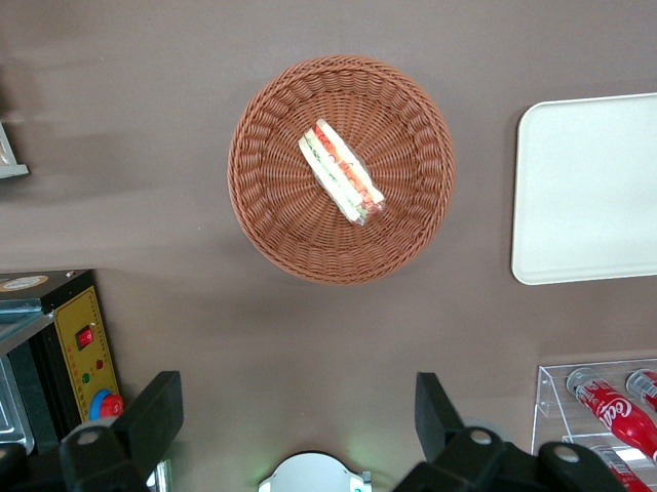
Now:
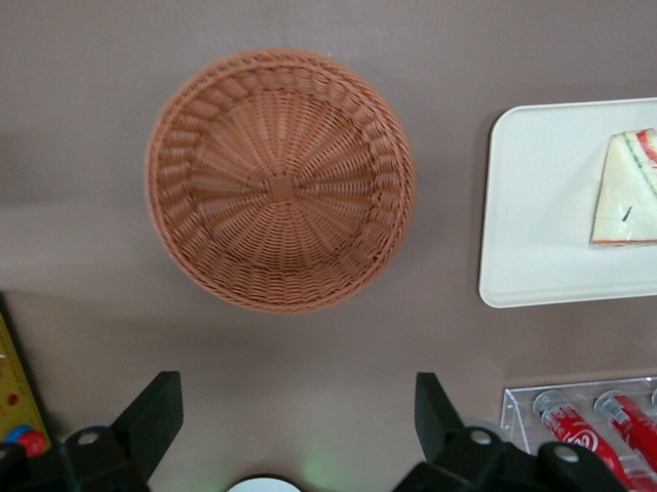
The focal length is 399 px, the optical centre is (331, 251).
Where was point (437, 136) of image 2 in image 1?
[472, 130]
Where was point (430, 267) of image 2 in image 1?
[467, 247]
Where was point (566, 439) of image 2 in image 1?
[600, 407]
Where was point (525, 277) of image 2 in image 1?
[553, 256]
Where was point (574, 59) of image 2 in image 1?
[589, 62]
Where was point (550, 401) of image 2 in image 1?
[583, 376]
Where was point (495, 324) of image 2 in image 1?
[527, 302]
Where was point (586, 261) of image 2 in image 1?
[610, 242]
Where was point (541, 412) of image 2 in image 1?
[575, 387]
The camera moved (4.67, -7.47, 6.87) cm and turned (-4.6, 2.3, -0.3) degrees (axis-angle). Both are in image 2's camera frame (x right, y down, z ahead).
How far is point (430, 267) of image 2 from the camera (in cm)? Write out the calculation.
Match in image 1: (467, 247)
Lens distortion: small
Corrected for the turn = (467, 247) rotated by (4.6, -2.3, 0.3) degrees = (450, 216)
Shift in y = 216 − 267 = -51 px
Pixels from centre = 216 − 251 = -35 px
Depth = (focal length × move down − pixels from centre × move ahead) ÷ shift = (399 × (-7.47) − (-35) × 6.87) ÷ (-51) = (-2980.53 − (-240.45)) ÷ (-51) = -2740.08 ÷ (-51) = 53.7 cm
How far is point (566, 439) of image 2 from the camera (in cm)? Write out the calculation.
Match in image 1: (600, 407)
Lens distortion: small
Corrected for the turn = (600, 407) rotated by (4.6, -2.3, 0.3) degrees = (570, 369)
Shift in y = 369 − 439 = -70 px
Pixels from centre = 369 − 251 = 118 px
Depth = (focal length × move down − pixels from centre × move ahead) ÷ shift = (399 × (-7.47) − 118 × 6.87) ÷ (-70) = (-2980.53 − 810.66) ÷ (-70) = -3791.19 ÷ (-70) = 54.2 cm
